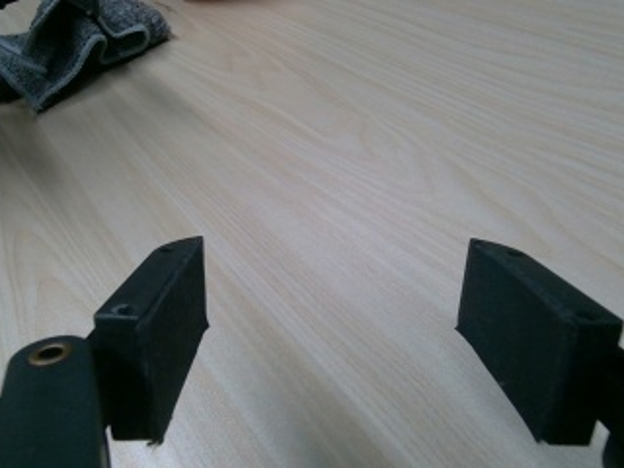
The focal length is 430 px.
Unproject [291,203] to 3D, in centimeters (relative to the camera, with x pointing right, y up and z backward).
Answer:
(-1.0, 1.5, -20.7)

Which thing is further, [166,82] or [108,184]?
[166,82]

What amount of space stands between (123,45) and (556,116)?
302 millimetres

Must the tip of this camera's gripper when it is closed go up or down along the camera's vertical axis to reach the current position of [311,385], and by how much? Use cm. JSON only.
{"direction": "down", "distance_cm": 4.6}

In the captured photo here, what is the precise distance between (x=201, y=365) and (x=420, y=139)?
159mm

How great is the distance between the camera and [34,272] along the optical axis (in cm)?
19.2

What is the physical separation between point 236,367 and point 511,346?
0.327 feet

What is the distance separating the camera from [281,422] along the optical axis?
0.139m

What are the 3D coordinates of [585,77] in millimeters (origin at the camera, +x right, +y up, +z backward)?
(161, 92, -255)

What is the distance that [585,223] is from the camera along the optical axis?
7.23 inches

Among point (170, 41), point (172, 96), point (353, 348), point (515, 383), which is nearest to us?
point (515, 383)

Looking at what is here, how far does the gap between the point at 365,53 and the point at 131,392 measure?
0.287 metres

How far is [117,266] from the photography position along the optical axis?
19.0 cm

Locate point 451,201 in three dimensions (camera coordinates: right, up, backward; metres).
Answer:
(0.064, 0.015, -0.198)

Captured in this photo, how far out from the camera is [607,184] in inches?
7.76

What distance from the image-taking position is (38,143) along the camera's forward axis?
265 mm

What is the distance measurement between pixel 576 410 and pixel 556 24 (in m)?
0.316

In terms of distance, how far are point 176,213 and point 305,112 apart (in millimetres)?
103

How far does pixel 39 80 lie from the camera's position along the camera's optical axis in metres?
0.294

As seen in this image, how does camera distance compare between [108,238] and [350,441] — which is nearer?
[350,441]

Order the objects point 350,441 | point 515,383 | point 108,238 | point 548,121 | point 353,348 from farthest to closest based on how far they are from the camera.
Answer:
1. point 548,121
2. point 108,238
3. point 353,348
4. point 350,441
5. point 515,383

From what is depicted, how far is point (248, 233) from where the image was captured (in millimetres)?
197

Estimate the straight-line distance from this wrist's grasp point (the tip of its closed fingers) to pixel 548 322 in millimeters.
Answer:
55

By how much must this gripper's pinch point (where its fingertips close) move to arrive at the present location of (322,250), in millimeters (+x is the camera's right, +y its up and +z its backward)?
(1, -1, -73)

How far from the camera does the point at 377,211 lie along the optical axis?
19.8cm

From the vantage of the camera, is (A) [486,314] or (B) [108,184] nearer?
(A) [486,314]

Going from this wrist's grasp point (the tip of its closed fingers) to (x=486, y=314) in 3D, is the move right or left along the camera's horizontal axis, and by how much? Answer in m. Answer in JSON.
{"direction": "right", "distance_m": 0.034}
